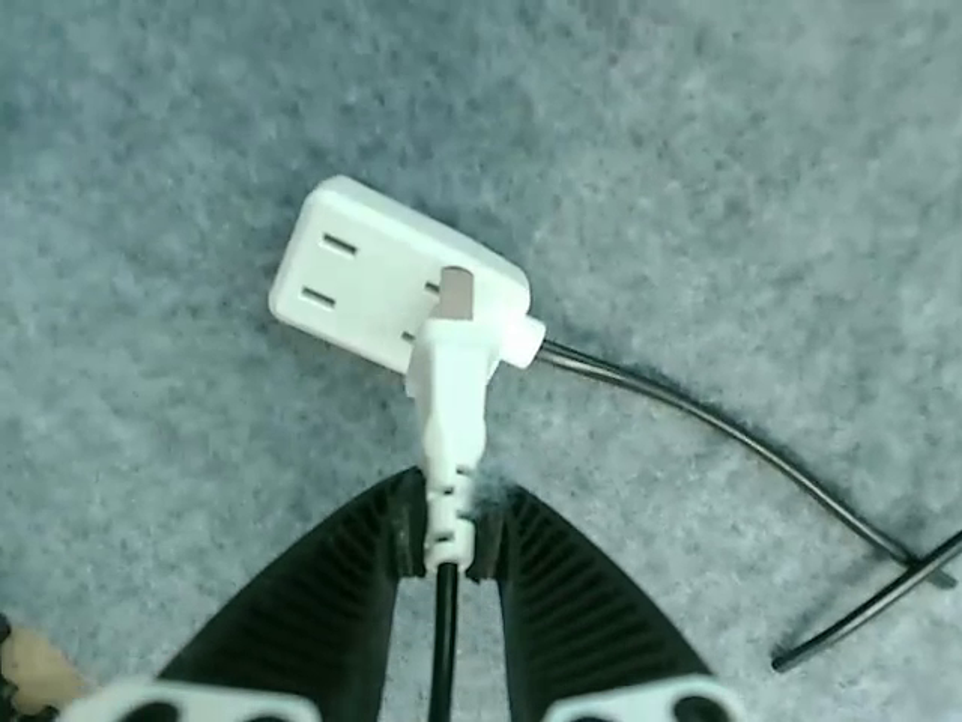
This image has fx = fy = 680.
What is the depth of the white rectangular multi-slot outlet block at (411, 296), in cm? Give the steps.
True span ≈ 3.1 cm
Edges: (382, 364), (443, 226)
Span in pixels = √((443 - 382)² + (364 - 226)²) = 151 px
Distance from the camera = focal length × true span / span in pixels = 680 × 3.1 / 151 = 14.0 cm
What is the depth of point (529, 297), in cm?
15.4
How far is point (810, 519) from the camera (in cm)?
17.6
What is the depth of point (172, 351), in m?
0.161
